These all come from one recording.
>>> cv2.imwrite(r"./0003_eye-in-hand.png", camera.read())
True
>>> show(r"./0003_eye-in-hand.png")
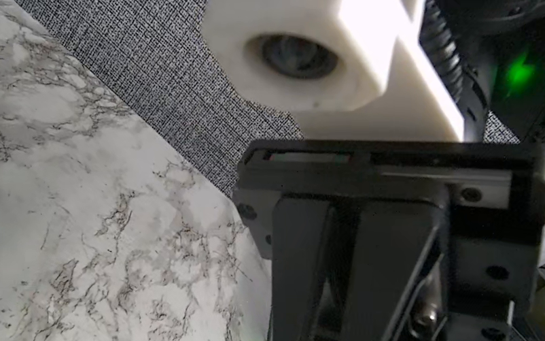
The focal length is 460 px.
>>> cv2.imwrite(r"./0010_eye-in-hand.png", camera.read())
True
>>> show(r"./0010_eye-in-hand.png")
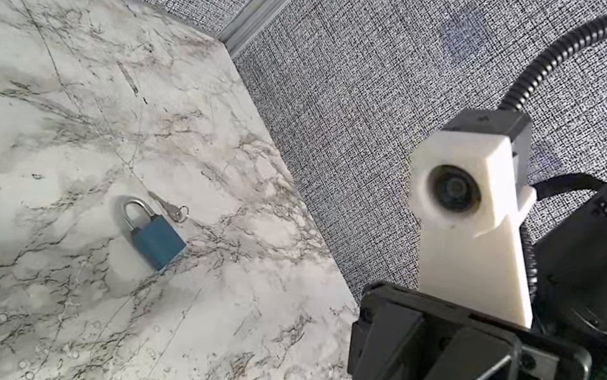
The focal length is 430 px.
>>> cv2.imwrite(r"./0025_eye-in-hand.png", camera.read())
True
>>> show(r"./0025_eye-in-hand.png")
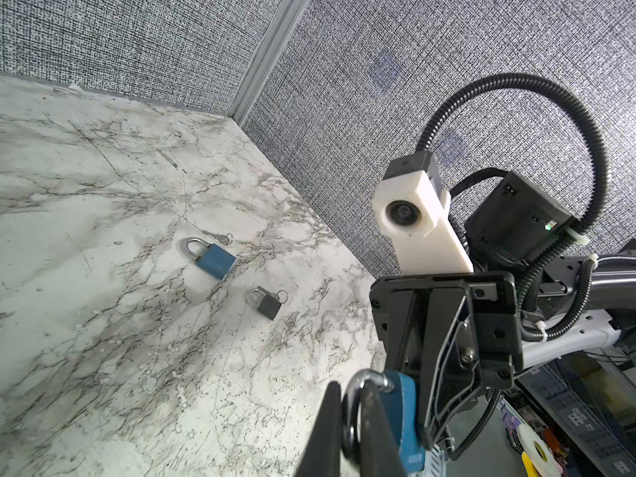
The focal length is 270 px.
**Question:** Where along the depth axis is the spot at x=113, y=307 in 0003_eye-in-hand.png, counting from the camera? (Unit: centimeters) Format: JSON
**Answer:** {"value_cm": 36.3}

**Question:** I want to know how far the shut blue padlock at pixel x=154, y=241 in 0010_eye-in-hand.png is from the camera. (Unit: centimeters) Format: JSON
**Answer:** {"value_cm": 40.0}

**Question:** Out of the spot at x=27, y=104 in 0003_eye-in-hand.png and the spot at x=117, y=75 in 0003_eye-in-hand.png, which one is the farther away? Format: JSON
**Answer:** {"value": "spot at x=117, y=75 in 0003_eye-in-hand.png"}

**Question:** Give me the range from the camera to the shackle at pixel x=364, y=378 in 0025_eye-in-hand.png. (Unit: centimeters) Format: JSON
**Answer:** {"value_cm": 9.4}

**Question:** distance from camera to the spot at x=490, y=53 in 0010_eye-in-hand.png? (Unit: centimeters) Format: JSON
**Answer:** {"value_cm": 68.1}

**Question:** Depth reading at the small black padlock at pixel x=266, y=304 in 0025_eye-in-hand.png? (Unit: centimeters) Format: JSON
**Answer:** {"value_cm": 41.6}

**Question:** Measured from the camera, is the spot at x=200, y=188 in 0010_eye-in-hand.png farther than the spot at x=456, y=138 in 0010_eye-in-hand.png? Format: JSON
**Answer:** {"value": true}

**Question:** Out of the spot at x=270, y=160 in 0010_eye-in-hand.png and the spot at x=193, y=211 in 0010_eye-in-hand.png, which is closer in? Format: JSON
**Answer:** {"value": "spot at x=193, y=211 in 0010_eye-in-hand.png"}

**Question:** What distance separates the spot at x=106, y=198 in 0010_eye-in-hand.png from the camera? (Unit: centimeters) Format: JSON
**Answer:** {"value_cm": 40.5}

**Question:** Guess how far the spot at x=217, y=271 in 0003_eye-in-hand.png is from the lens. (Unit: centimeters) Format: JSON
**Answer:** {"value_cm": 51.6}

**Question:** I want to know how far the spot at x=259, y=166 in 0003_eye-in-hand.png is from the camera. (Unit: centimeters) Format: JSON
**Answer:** {"value_cm": 16.2}

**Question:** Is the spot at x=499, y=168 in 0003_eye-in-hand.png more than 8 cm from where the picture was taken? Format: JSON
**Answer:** {"value": true}

